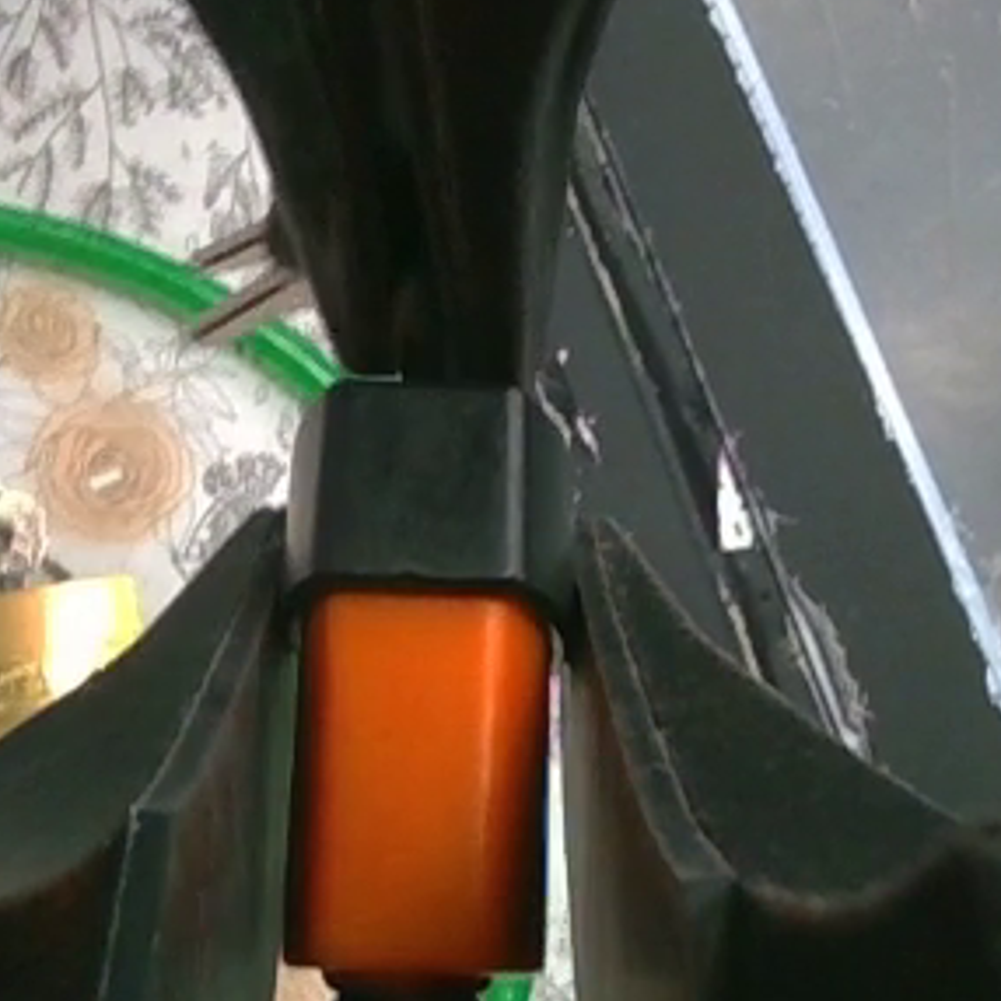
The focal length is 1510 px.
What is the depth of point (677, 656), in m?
0.104
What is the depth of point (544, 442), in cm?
11.6
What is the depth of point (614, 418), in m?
0.450
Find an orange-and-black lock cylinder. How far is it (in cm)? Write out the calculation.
Location: (435, 474)
Edge pixels: (426, 982), (431, 387)
Size in pixels = sqrt((431 - 426)^2 + (982 - 387)^2) = 595 px
True size ≈ 4.1 cm
Depth = focal length * true size / size in pixels = 1510 * 4.1 / 595 = 10.4 cm
